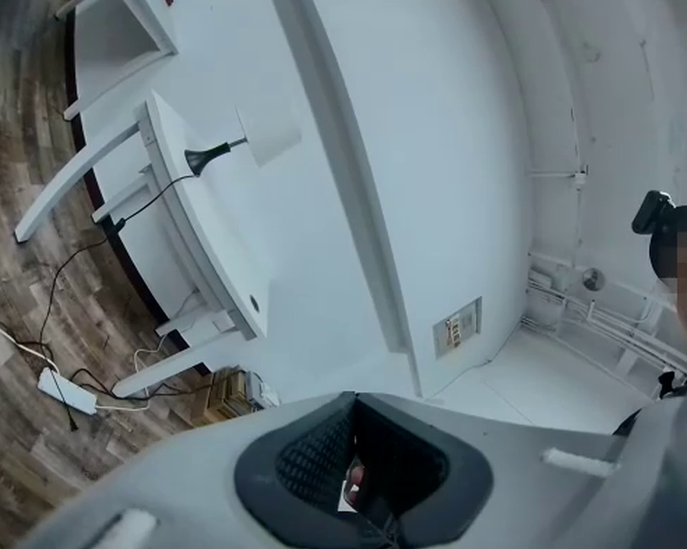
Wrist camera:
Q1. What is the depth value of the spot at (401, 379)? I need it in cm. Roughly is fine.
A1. 173

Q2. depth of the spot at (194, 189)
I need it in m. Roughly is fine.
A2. 0.51

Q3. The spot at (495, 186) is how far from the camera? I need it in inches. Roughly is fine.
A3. 52

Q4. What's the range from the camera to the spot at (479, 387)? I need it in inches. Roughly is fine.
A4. 65

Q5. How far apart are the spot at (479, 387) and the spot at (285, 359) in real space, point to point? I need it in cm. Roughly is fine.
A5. 182

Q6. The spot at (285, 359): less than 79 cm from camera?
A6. No

